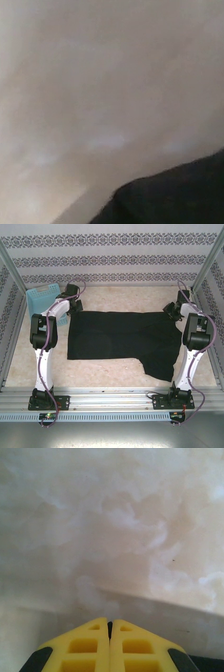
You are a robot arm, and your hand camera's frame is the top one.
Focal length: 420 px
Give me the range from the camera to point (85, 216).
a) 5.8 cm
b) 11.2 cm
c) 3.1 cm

b)

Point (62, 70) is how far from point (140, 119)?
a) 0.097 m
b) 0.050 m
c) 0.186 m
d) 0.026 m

d)

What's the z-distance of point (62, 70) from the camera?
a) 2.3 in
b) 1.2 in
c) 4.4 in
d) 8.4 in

c)

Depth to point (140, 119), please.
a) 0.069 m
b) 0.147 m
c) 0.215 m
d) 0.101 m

d)

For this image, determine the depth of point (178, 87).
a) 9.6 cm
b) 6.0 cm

a)

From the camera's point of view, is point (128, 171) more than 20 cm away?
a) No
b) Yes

a)

